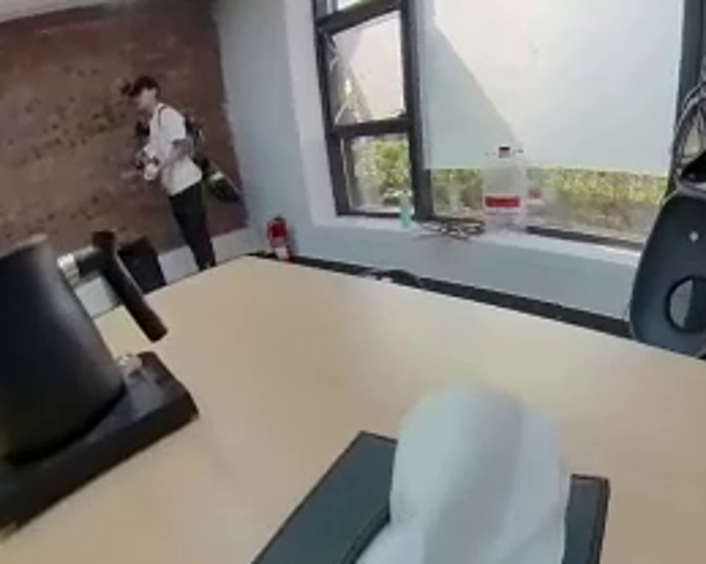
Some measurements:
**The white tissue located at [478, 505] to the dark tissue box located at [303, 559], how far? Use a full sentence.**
The dark tissue box located at [303, 559] lies at a distance from the white tissue located at [478, 505] of about 0.07 metres.

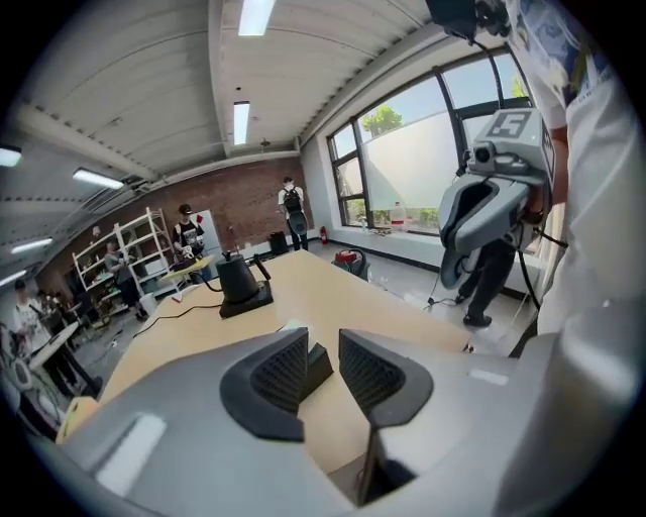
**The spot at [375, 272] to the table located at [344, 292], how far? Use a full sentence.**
The table located at [344, 292] lies at a distance from the spot at [375, 272] of about 1.74 metres.

